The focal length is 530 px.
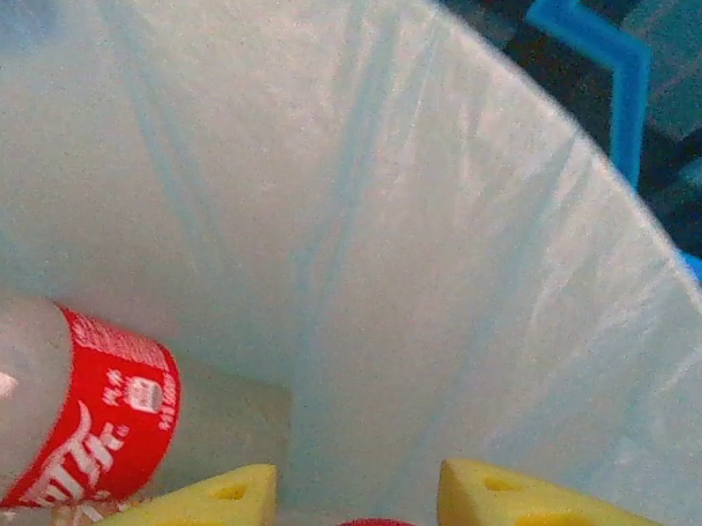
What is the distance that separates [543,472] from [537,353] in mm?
33

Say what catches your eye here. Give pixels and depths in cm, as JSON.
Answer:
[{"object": "red-labelled bottle", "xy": [95, 421], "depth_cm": 15.4}, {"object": "blue liner", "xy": [463, 233], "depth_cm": 15.2}]

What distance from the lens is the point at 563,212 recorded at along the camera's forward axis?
138 millimetres

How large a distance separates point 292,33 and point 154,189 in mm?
61

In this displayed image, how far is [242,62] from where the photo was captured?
136mm

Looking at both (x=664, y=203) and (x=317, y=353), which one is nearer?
(x=317, y=353)

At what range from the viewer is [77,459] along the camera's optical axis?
152 mm

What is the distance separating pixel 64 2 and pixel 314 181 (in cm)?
7.3

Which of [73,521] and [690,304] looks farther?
[73,521]

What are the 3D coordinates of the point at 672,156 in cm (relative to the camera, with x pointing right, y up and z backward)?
(20.1, 6.7, -33.1)

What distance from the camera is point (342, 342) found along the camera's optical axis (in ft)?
0.585

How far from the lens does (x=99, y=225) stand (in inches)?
6.19

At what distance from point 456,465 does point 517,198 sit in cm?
8.1

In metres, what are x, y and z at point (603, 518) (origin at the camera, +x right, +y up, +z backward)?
(0.033, -0.033, -0.066)

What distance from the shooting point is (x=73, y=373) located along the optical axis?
15.1 centimetres

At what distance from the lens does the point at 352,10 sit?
0.128 m

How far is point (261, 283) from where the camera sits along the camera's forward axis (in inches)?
6.95

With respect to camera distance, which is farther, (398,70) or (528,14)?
(528,14)
